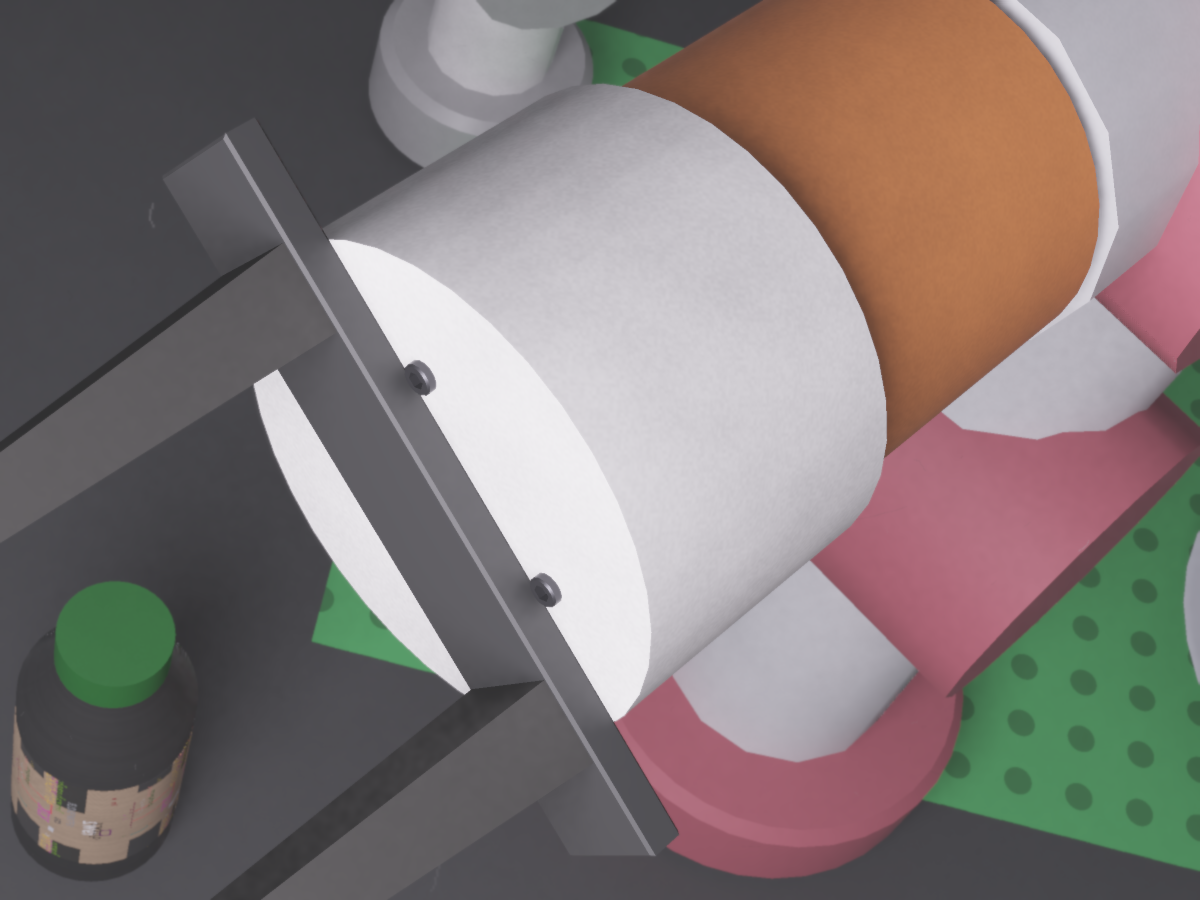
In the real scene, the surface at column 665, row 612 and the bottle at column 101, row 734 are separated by 12.6 in, point to point.
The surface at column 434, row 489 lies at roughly 11.8 in from the camera.
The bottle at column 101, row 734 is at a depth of 22.6 in.
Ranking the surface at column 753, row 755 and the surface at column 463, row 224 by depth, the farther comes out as the surface at column 753, row 755.
